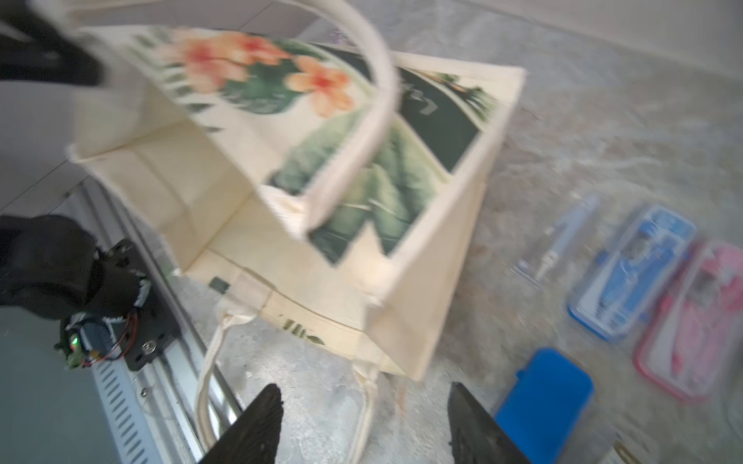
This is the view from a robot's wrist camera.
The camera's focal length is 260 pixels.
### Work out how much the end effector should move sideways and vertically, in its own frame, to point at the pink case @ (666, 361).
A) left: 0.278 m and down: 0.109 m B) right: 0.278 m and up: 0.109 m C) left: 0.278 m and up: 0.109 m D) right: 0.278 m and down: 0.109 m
D

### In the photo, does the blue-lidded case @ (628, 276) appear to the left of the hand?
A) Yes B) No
B

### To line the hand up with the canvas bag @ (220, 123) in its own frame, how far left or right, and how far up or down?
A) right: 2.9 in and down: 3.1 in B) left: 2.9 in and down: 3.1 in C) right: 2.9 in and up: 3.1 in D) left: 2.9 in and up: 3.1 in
D

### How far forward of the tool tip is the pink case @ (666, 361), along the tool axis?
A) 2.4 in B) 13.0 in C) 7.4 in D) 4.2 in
D

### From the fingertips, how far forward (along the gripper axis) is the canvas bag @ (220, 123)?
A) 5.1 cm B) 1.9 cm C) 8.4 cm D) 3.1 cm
C

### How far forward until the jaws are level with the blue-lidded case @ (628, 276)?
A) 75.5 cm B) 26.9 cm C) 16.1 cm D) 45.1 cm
C

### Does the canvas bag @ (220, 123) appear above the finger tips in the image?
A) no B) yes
B

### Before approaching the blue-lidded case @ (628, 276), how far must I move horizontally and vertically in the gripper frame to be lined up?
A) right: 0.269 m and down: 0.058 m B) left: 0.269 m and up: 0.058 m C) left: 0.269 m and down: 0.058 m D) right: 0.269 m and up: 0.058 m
A

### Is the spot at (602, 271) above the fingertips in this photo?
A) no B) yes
B

